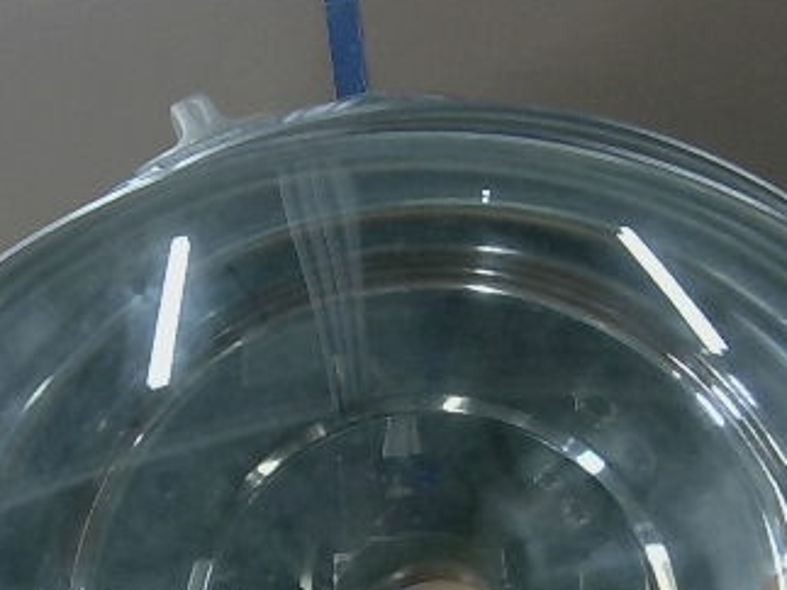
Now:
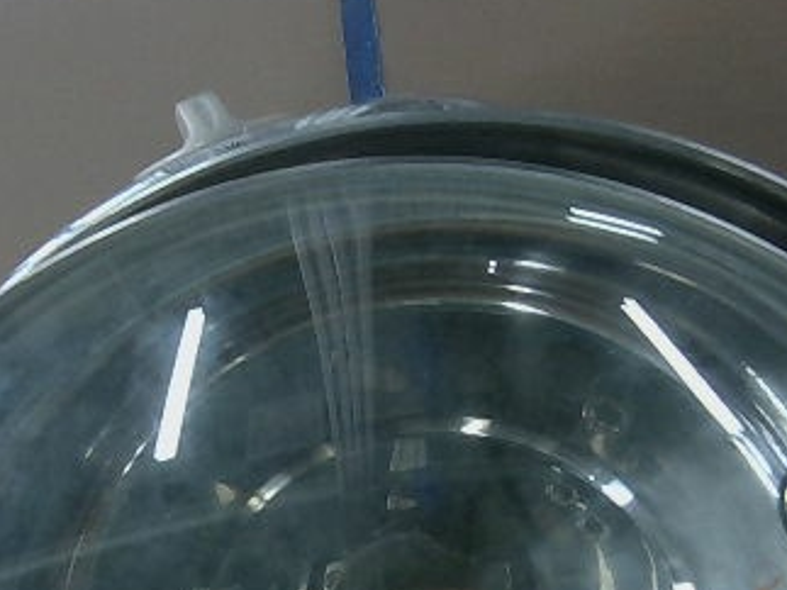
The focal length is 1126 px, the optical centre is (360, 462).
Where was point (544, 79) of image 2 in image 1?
[520, 78]
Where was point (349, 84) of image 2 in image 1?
[335, 85]
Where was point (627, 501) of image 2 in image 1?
[598, 471]
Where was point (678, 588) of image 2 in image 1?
[648, 553]
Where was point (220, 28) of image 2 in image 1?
[212, 36]
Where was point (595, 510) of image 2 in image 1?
[569, 481]
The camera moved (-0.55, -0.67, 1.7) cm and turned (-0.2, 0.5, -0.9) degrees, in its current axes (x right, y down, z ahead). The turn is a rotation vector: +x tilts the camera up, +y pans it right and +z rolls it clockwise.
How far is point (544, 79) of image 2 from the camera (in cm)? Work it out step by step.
Same point in image 1: (520, 78)
Lens distortion: small
Corrected for the turn = (520, 78) rotated by (0.2, -0.5, 0.9) degrees = (516, 77)
Disparity in x = 516 − 544 = -28 px
Pixels from centre = 516 − 360 = 156 px
Depth = (focal length × move right − pixels from centre × move ahead) ÷ disparity = (1126 × (-0.55) − 156 × 1.7) ÷ (-28) = (-619.3 − 265.2) ÷ (-28) = -884.5 ÷ (-28) = 31.6 cm
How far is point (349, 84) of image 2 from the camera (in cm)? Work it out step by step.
Same point in image 1: (335, 85)
Lens distortion: small
Corrected for the turn = (335, 85) rotated by (0.2, -0.5, 0.9) degrees = (331, 80)
Disparity in x = 331 − 349 = -18 px
Pixels from centre = 331 − 360 = -29 px
Depth = (focal length × move right − pixels from centre × move ahead) ÷ disparity = (1126 × (-0.55) − (-29) × 1.7) ÷ (-18) = (-619.3 − (-49.3)) ÷ (-18) = -570 ÷ (-18) = 31.7 cm
